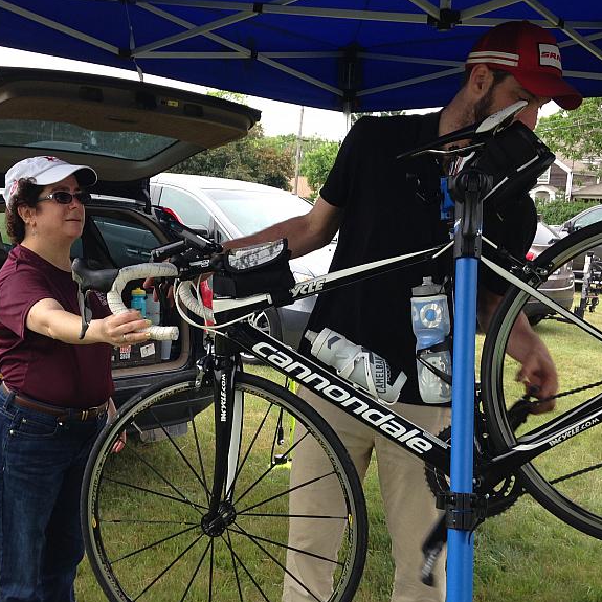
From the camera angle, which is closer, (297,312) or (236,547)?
(236,547)

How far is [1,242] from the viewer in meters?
4.05

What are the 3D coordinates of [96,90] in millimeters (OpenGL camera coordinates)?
(-649, 669, -2256)

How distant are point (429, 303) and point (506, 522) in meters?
2.32

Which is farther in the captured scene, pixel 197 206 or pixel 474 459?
pixel 197 206

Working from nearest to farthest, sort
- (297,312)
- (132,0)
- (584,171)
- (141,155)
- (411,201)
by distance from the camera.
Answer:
1. (411,201)
2. (132,0)
3. (141,155)
4. (297,312)
5. (584,171)

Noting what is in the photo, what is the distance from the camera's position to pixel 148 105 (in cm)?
234

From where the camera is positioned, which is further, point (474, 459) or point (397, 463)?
point (397, 463)

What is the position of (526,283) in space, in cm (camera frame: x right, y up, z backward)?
(55, 4, -174)

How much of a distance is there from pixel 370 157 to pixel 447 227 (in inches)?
12.8

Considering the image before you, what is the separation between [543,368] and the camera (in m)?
1.92

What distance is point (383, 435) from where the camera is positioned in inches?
73.9

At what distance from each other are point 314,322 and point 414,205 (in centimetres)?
46

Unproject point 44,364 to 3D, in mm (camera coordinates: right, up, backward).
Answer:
(-703, -175, -1928)

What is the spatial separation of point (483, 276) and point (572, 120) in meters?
25.4

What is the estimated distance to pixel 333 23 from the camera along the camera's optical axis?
3309 mm

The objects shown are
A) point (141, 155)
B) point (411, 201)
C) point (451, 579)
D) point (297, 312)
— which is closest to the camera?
point (451, 579)

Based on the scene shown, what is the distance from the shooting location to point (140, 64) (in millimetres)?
3505

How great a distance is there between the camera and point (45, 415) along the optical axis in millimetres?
1936

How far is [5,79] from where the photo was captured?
2.05 m

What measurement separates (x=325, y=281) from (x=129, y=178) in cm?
235

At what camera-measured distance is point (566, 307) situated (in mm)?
1828

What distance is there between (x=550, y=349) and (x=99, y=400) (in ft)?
4.22
